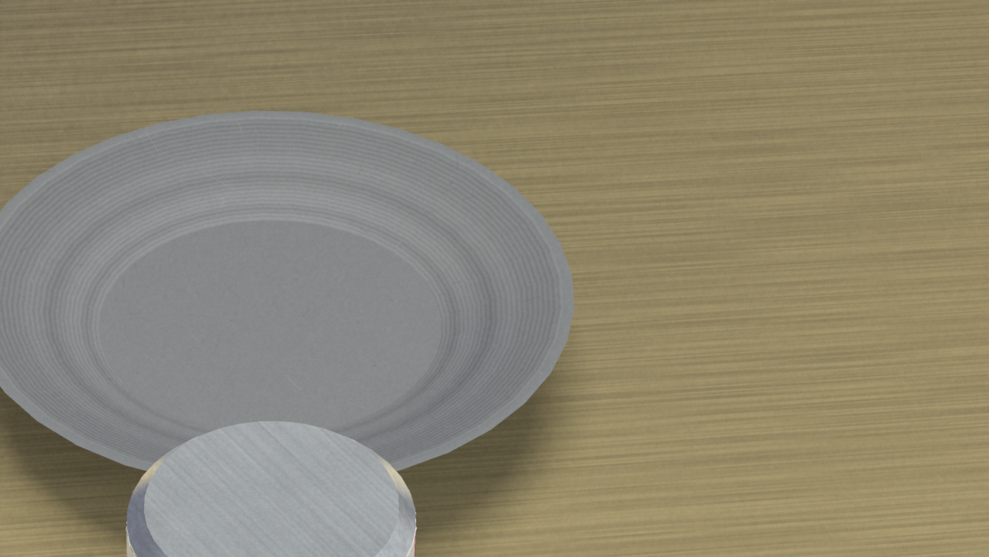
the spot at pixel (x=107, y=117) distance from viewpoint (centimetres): 106.5
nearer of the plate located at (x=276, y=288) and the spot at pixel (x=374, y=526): spot at pixel (x=374, y=526)
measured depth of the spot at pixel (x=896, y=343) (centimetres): 99.0
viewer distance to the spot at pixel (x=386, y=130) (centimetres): 103.4
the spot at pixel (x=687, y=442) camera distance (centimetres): 95.0
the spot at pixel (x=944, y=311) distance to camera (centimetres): 100.4
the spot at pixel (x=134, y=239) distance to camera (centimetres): 100.3
